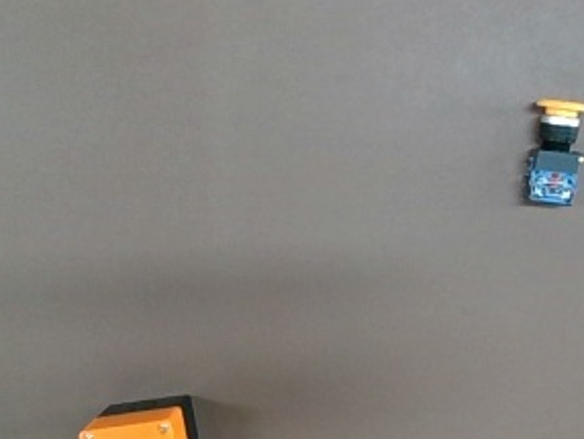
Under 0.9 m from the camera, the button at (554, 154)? Yes
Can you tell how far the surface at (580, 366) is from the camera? 0.608 m
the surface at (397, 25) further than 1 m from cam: No
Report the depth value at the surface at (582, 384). 0.609 m
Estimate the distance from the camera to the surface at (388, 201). 0.615 m
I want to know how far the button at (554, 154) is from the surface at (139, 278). 0.337 m
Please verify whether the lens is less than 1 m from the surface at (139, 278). Yes
